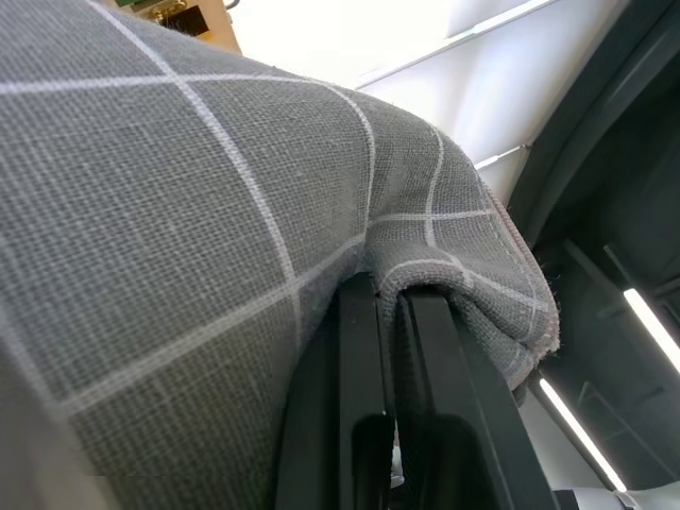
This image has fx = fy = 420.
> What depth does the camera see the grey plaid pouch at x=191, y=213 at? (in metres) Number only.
0.060
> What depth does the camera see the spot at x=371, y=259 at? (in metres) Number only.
0.100
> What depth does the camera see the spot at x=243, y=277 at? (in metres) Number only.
0.062
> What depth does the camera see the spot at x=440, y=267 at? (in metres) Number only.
0.086
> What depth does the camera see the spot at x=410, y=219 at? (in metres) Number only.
0.108
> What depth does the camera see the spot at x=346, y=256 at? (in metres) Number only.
0.085
